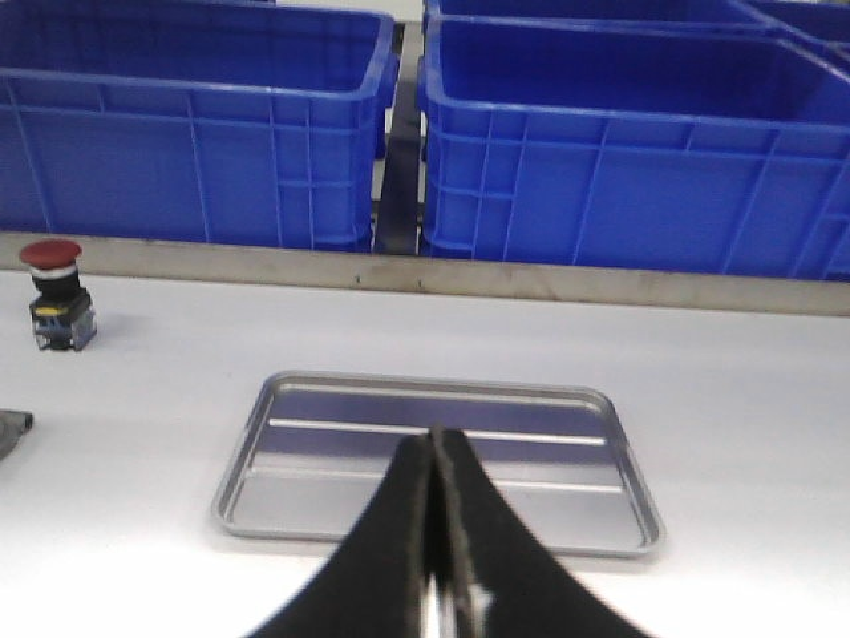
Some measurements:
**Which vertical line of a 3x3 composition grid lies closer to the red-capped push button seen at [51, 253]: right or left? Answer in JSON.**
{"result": "left"}

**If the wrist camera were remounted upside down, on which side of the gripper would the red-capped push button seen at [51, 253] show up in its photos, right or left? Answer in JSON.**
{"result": "right"}

